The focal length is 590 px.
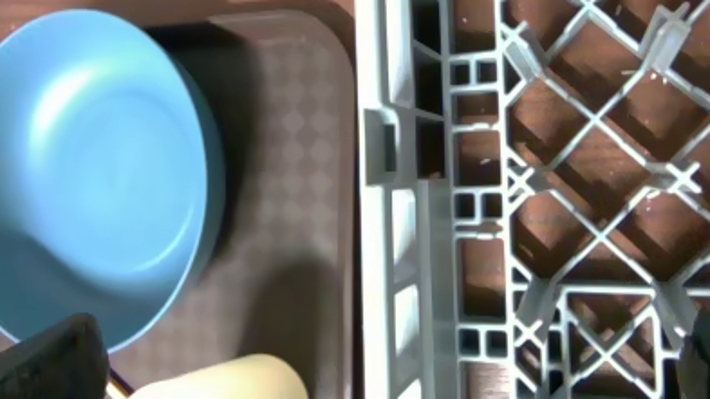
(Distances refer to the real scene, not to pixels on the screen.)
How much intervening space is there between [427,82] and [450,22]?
0.119ft

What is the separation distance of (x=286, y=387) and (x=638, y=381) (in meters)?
0.176

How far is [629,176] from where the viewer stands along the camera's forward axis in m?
0.271

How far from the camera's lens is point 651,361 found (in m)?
0.265

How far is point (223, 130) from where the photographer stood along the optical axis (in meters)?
0.362

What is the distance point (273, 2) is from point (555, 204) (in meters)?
0.201

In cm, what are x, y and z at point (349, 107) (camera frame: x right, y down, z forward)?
(-0.3, -5.2, 32.7)

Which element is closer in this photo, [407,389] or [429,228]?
[407,389]

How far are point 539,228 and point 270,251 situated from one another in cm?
15.6

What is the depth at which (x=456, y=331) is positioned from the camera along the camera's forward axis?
29.4 centimetres

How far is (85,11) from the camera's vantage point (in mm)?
338

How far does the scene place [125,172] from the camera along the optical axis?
0.389 m

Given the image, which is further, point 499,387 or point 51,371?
point 499,387

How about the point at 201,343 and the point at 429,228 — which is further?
the point at 201,343

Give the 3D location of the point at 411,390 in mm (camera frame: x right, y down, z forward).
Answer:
(23, 77, 243)

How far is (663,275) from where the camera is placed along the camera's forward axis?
26.9cm

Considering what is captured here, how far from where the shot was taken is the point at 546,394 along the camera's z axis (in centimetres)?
27.5

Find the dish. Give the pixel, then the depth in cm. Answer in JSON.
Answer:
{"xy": [84, 168], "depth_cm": 40.2}
